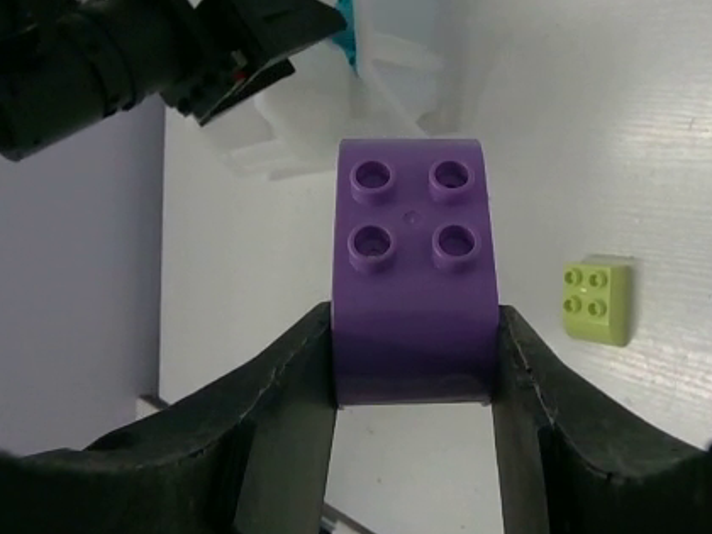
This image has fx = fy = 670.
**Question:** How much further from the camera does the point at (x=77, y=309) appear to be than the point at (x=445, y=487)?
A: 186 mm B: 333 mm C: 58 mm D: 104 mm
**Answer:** B: 333 mm

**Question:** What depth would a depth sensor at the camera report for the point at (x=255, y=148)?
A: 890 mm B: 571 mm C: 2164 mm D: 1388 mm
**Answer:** B: 571 mm

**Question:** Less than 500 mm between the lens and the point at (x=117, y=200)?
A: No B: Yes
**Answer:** A: No

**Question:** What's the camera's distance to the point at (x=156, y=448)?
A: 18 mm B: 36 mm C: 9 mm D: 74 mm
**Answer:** D: 74 mm

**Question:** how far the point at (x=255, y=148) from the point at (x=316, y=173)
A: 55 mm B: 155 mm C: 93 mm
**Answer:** A: 55 mm

